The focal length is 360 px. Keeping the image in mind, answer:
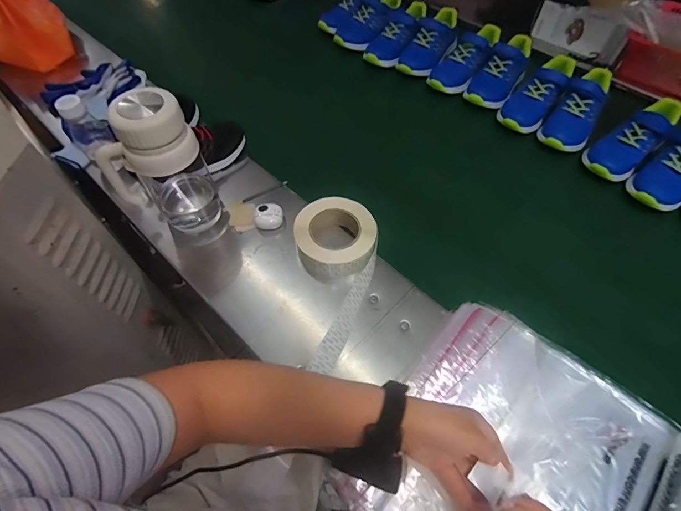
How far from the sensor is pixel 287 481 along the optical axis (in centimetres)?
44.8

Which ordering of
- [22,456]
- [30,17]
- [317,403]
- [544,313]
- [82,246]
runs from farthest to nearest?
[30,17] > [544,313] > [82,246] > [317,403] > [22,456]

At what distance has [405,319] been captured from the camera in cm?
53.4

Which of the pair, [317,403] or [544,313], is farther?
[544,313]

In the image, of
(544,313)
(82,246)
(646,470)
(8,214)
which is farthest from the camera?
(544,313)

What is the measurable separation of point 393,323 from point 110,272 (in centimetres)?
51.2

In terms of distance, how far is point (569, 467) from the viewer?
15.00 inches

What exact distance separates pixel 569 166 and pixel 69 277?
961 mm

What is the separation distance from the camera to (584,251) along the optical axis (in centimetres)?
76.9

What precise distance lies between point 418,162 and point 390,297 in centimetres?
52.5

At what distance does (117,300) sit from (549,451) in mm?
713

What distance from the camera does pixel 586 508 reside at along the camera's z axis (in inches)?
14.20

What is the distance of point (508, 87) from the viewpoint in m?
0.830

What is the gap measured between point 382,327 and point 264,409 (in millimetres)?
249

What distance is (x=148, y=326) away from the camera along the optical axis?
0.766 meters

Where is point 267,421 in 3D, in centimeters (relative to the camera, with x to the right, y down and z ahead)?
(-6.5, 14.8, 32.1)

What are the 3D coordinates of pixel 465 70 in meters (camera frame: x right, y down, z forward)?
(0.297, -0.438, 0.855)

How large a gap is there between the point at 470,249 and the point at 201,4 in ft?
3.972

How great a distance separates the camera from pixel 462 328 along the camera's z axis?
1.579 feet

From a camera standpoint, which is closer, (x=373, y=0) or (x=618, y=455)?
(x=618, y=455)

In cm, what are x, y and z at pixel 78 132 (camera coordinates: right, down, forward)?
(-52.4, -24.5, 72.0)

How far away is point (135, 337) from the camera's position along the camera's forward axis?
2.369ft

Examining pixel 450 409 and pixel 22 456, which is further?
pixel 450 409
